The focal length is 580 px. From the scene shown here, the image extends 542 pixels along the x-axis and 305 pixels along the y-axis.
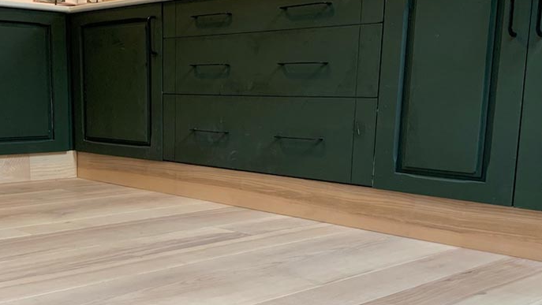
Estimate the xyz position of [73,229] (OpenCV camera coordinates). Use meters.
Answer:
(-0.62, 0.24, 1.78)

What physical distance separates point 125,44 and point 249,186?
2.94ft

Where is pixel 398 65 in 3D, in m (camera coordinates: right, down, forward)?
(0.38, -0.26, 1.81)

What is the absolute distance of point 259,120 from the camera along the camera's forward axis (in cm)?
215

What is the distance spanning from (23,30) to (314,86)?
57.1 inches

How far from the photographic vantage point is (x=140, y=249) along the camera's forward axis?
1.58 m

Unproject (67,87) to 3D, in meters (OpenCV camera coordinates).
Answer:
(-1.00, -0.32, 2.79)

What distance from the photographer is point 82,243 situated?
1.62 metres

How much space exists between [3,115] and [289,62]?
1373 millimetres

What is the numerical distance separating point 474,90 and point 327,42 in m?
0.51

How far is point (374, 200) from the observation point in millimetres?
1941

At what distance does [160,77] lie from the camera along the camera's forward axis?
247cm

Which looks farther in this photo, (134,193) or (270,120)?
(134,193)

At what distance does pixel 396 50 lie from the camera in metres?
1.81

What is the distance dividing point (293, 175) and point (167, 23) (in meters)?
0.88

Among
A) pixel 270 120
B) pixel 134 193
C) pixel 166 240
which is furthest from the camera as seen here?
pixel 134 193

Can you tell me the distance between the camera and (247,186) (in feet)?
7.45

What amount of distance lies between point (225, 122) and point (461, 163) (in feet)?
3.01

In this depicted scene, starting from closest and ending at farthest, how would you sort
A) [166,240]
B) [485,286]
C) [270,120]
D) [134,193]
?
[485,286]
[166,240]
[270,120]
[134,193]

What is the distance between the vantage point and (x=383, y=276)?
1433 millimetres

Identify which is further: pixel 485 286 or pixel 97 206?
pixel 97 206

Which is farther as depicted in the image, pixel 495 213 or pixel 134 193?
pixel 134 193

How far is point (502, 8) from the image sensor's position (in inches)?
64.1
